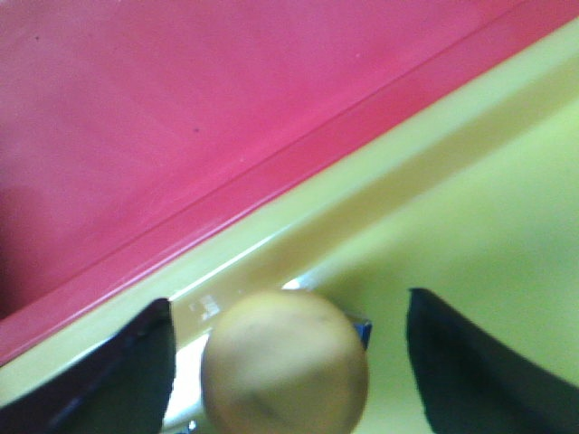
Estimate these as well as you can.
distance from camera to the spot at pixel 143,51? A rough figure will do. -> The range from the camera to the spot at pixel 143,51 is 210mm.
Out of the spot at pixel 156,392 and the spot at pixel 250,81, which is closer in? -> For the spot at pixel 156,392 versus the spot at pixel 250,81, closer to the camera is the spot at pixel 156,392.
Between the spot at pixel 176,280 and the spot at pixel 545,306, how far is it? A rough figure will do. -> distance from the spot at pixel 545,306 to the spot at pixel 176,280 is roughly 132mm
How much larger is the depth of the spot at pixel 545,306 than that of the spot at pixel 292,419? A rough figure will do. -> From the camera, the spot at pixel 545,306 is more distant than the spot at pixel 292,419 by 65mm.
